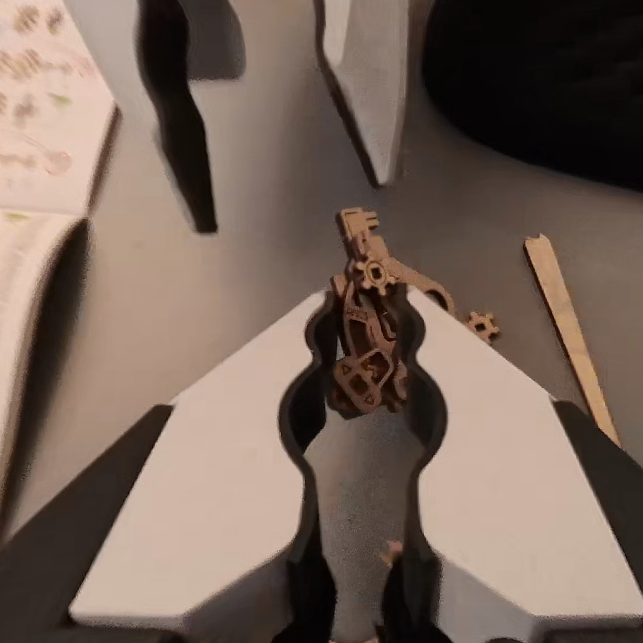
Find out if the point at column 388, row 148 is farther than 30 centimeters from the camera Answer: no
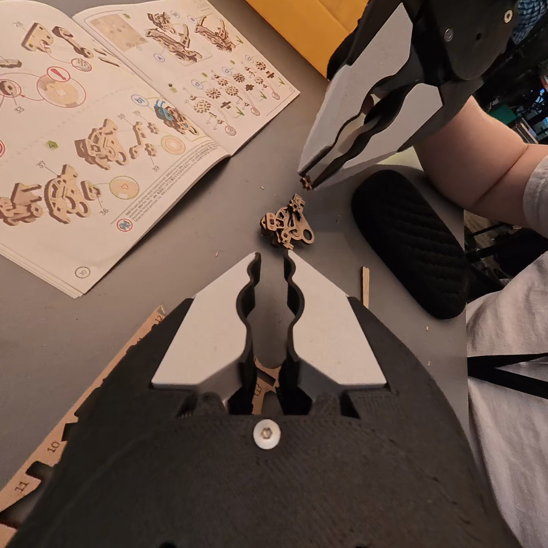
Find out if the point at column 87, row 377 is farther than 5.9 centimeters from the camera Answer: yes
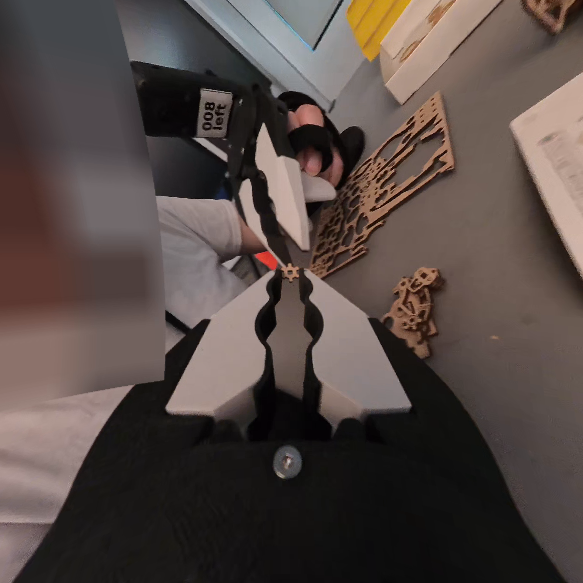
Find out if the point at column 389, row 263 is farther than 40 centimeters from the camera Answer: no
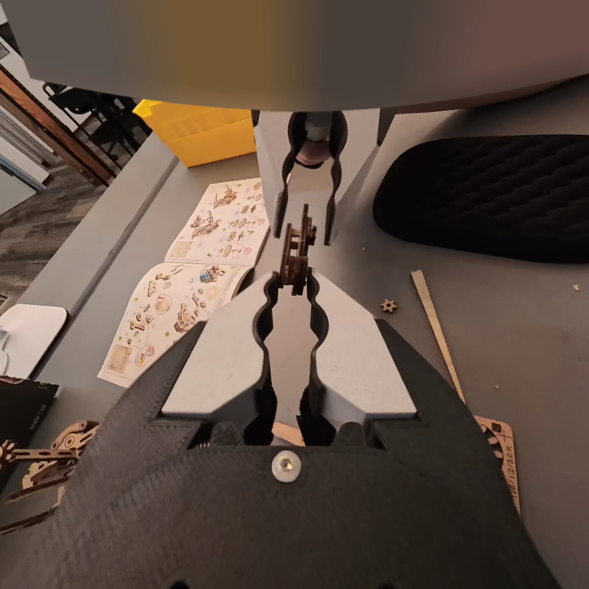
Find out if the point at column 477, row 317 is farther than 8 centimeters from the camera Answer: yes
